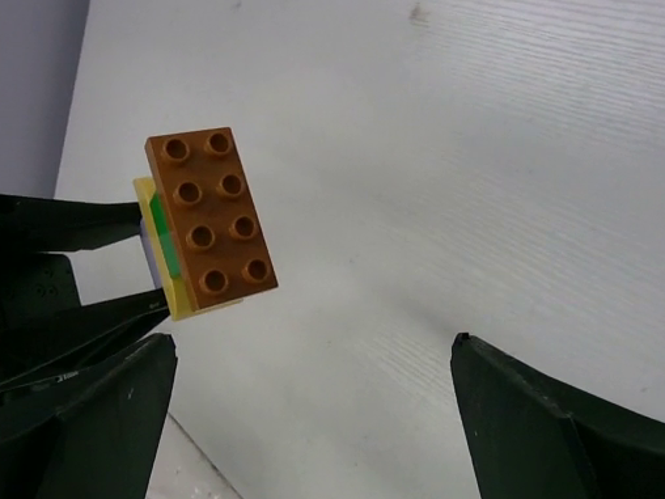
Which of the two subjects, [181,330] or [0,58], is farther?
[0,58]

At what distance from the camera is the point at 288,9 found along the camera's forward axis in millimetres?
432

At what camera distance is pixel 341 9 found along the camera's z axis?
0.399m

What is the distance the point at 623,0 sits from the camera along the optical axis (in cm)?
28.3

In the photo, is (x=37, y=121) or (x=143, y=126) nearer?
(x=143, y=126)

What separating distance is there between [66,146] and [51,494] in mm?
715

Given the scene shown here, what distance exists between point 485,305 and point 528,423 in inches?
9.61

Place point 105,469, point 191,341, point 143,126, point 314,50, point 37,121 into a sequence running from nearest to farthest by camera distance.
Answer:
point 105,469, point 314,50, point 191,341, point 143,126, point 37,121

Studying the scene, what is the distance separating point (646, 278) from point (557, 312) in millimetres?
49

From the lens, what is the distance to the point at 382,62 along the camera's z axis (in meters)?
0.376

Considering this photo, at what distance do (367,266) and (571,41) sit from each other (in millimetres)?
191

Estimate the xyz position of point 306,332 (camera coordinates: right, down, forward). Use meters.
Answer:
(-0.021, 0.068, 0.423)

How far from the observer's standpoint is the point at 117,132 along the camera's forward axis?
0.605 metres

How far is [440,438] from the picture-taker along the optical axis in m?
0.348

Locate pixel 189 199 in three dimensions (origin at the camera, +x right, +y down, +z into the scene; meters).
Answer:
(-0.050, -0.017, 0.180)

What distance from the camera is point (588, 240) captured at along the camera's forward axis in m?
0.294

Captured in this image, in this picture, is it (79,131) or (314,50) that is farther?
(79,131)

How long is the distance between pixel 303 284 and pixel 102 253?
1.096 ft

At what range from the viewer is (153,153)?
7.02 inches

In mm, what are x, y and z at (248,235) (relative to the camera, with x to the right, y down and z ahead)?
(-30, -5, 185)

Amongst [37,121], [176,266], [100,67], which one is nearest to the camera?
[176,266]

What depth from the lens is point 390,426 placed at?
0.373 m

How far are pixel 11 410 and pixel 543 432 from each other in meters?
0.092
